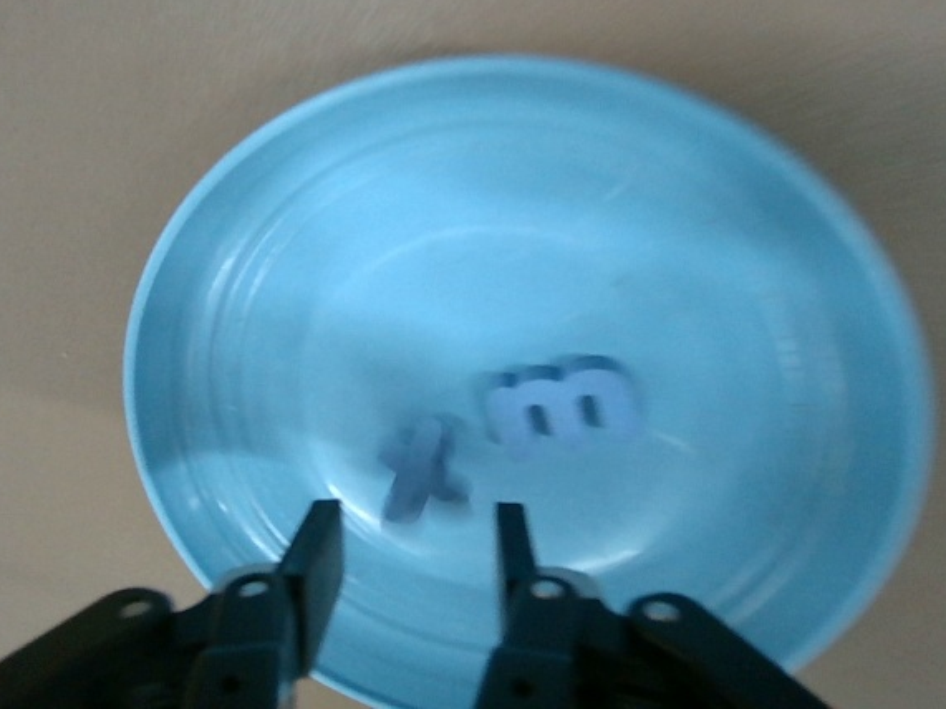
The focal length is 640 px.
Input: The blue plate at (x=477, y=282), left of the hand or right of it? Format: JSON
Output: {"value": "right"}
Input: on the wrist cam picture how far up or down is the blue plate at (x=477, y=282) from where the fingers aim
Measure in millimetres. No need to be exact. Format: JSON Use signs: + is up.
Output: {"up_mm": 71}
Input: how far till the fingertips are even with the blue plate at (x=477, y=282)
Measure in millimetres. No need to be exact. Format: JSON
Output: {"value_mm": 11}
